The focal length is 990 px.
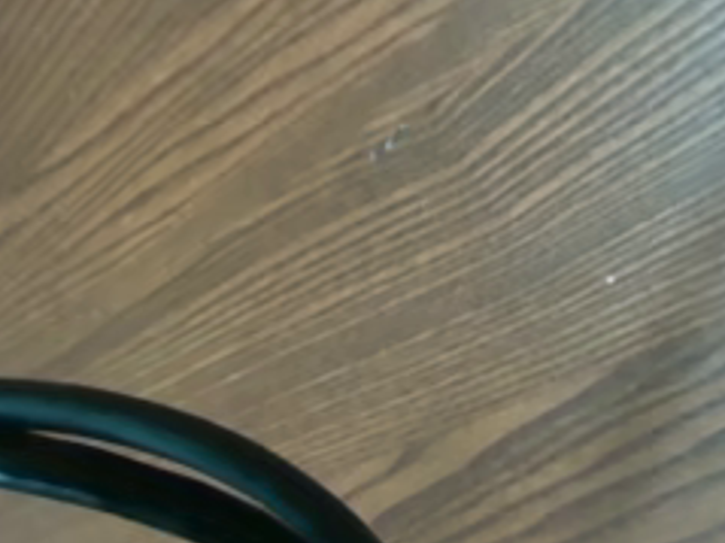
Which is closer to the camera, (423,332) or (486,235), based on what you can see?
(486,235)

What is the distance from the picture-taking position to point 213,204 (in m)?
0.355

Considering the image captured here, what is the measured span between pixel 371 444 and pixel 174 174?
0.123 m

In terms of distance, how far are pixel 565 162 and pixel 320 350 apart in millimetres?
113

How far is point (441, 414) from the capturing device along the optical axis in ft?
0.999

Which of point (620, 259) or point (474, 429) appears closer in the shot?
point (620, 259)

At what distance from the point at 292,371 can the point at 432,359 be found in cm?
6.1

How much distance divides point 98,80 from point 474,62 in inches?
6.74

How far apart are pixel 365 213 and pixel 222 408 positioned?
10.5 centimetres

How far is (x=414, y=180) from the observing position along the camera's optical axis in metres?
0.297

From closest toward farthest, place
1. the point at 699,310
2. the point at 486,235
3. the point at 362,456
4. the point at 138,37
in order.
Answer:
the point at 699,310 → the point at 486,235 → the point at 362,456 → the point at 138,37

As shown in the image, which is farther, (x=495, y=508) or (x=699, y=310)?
(x=495, y=508)

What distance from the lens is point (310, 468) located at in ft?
1.133

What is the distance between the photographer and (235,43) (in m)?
0.335

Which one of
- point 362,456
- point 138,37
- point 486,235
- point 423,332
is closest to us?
point 486,235

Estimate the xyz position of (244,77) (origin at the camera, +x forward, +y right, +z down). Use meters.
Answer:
(0.336, -0.039, -0.065)

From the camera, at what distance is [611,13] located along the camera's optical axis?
248 mm

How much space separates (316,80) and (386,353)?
0.293 ft

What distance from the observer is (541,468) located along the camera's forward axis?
283 millimetres

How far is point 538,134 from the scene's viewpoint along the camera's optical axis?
0.267m

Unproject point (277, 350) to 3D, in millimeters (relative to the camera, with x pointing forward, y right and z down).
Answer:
(346, -28, 27)

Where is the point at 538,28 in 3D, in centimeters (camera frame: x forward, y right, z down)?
(26.2, 4.8, -6.5)

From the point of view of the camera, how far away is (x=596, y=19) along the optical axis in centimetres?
25.1
